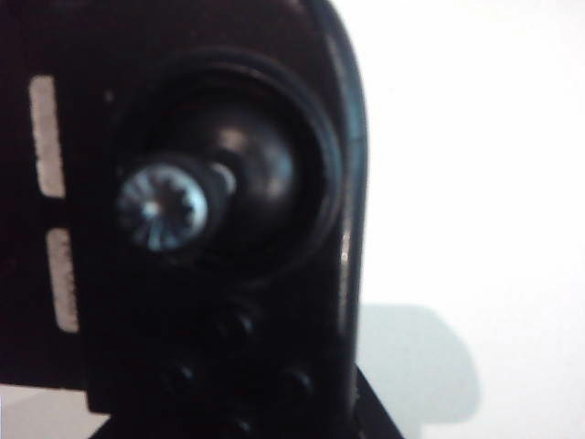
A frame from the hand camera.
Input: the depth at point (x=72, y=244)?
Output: Somewhere near 7.0 cm.
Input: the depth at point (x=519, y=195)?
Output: Somewhere near 9.4 cm.
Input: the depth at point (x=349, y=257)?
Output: Somewhere near 6.5 cm.
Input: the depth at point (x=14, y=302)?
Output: Somewhere near 8.3 cm.
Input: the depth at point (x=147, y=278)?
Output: Somewhere near 6.7 cm.
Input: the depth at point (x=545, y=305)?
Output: Somewhere near 10.2 cm.
